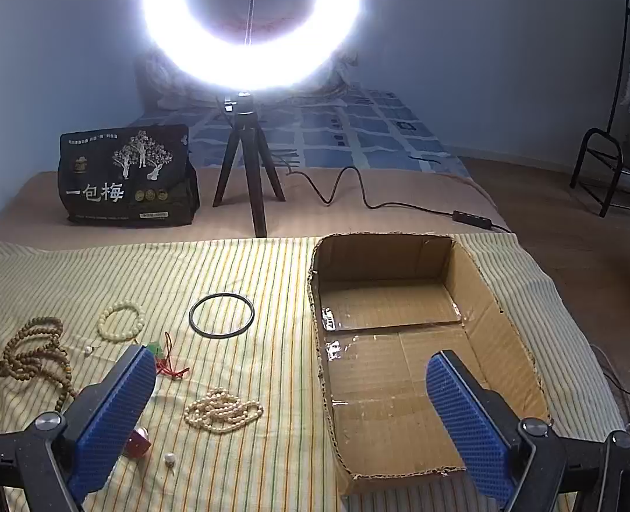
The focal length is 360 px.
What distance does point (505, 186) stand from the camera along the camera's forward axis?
1519mm

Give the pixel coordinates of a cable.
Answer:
(365,201)

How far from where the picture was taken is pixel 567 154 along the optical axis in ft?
5.612

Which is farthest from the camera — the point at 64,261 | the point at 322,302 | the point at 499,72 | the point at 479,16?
the point at 499,72

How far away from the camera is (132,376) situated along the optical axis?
89 mm

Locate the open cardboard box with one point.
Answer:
(495, 309)

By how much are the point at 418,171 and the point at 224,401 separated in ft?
1.993

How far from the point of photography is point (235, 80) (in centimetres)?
41.0

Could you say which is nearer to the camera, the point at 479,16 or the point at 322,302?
the point at 322,302

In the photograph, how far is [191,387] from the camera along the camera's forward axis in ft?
0.968

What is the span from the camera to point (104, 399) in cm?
7.4

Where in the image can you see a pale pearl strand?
[224,411]

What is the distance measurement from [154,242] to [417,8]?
5.220 ft

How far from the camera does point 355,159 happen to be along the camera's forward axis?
783 millimetres

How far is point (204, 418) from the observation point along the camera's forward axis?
0.880ft

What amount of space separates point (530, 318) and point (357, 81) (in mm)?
1492

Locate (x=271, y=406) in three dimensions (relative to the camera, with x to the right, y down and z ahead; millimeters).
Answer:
(-36, 131, 290)

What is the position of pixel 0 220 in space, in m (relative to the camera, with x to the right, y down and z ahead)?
(-0.608, -0.065, 0.494)

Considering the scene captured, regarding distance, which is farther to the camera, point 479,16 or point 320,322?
point 479,16

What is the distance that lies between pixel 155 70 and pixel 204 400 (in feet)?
3.912
